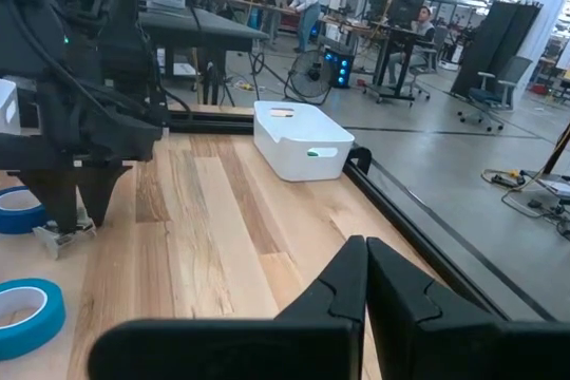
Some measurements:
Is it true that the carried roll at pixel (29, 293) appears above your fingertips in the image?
no
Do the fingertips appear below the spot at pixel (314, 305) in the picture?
no
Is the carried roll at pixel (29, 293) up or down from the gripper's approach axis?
down
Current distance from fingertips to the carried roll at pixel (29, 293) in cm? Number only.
32.8
